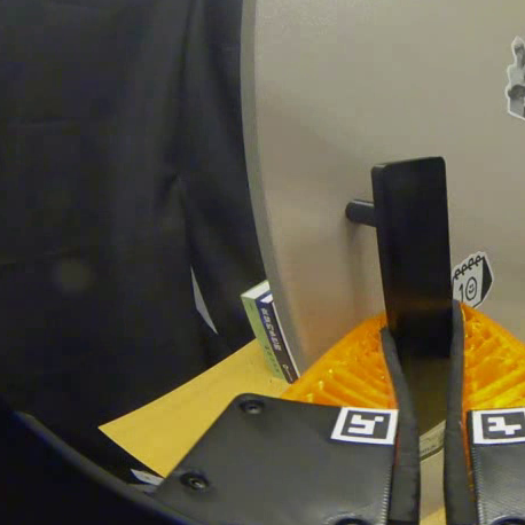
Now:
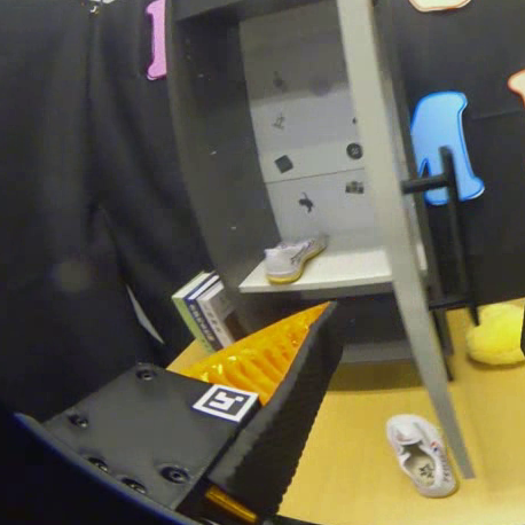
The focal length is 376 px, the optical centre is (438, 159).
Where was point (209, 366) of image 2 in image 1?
on the gripper
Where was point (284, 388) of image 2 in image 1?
on the gripper
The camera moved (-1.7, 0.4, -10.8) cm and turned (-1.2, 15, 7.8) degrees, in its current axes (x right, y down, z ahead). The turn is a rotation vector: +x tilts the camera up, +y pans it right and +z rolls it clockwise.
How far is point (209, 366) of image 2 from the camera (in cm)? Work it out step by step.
Same point in image 1: it moves with the camera, so can't triangulate
Estimated depth ≈ 8.0 cm
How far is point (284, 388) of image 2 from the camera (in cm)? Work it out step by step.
Same point in image 1: it moves with the camera, so can't triangulate
Estimated depth ≈ 7.8 cm
